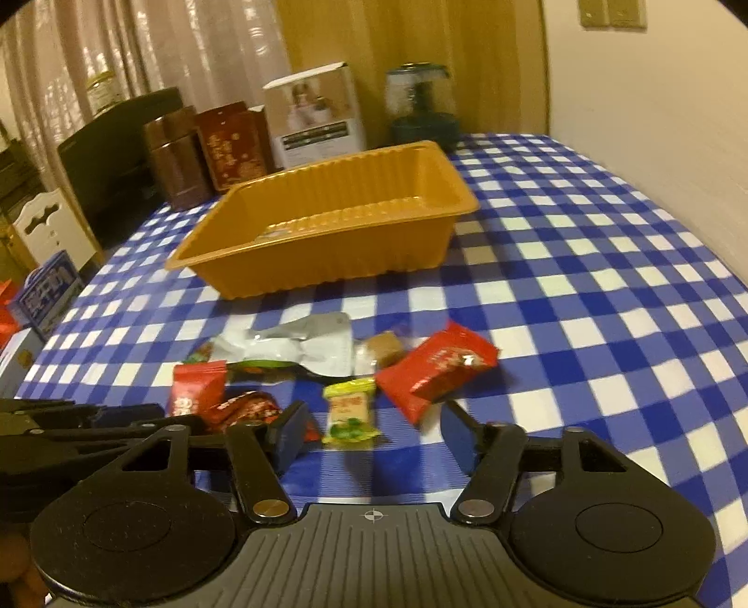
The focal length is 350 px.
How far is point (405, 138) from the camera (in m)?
0.53
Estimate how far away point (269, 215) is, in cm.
43.7
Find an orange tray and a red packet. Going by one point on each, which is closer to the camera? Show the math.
Orange tray: at (336, 233), depth ≈ 26.1 cm
Red packet: at (456, 353), depth ≈ 19.0 cm
Depths: 19.0 < 26.1
Closer to the camera: red packet
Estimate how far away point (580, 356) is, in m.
0.20
